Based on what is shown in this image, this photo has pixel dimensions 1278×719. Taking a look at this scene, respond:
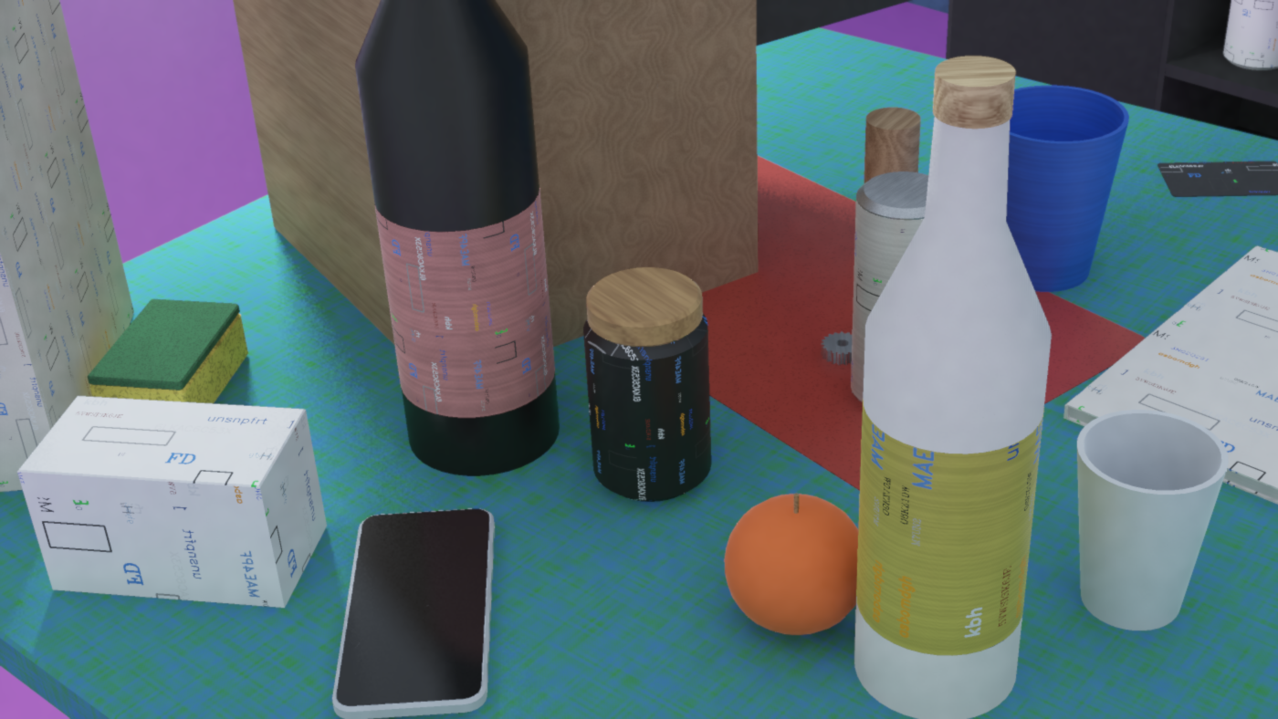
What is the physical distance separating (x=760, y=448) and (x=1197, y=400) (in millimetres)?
251

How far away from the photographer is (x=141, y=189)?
131.80 inches

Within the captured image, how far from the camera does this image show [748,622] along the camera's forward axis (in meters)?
0.82

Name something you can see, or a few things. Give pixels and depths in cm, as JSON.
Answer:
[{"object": "sponge", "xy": [173, 353], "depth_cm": 99.2}, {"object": "phone", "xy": [417, 616], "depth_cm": 82.7}]

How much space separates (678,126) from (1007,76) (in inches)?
16.42

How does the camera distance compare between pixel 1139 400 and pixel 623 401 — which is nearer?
pixel 623 401

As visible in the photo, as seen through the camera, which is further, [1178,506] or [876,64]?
[876,64]

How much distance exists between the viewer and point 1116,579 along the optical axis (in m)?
0.79

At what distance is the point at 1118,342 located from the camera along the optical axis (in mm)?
1025

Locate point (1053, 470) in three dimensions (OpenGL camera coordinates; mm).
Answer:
(228, -61, -919)

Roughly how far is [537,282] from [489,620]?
18.7 centimetres

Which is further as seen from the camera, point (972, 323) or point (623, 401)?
point (623, 401)

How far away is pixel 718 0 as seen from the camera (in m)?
1.00

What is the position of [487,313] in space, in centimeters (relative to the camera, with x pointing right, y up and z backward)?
(-8.0, 2.4, -88.4)

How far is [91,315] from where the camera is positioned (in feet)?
3.33

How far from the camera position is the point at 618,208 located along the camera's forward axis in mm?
1029

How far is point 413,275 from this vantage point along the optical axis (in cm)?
87.5

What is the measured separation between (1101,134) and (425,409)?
0.47m
